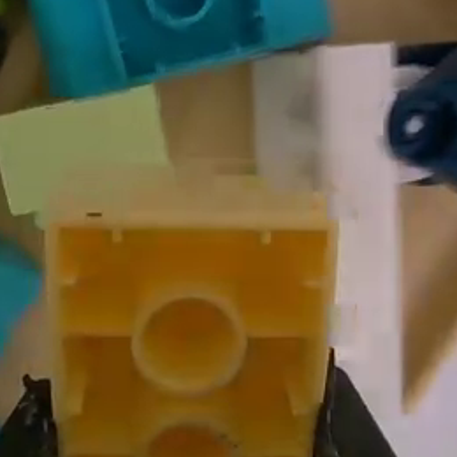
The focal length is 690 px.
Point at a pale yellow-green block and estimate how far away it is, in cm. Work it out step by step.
Position in the image: (46, 145)
Opposite edges: (0, 173), (162, 132)
Apparent size = sqrt((162 - 0)^2 + (173 - 132)^2) = 167 px
True size: about 3.3 cm
Depth = focal length * true size / apparent size = 690 * 3.3 / 167 = 13.6 cm
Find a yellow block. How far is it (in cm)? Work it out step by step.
Position in the image: (190, 285)
Opposite edges: (55, 377), (323, 379)
Apparent size = sqrt((323 - 55)^2 + (379 - 377)^2) = 268 px
True size: about 2.9 cm
Depth = focal length * true size / apparent size = 690 * 2.9 / 268 = 7.5 cm
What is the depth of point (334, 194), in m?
0.124
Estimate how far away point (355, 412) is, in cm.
7.4
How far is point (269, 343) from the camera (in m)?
0.074
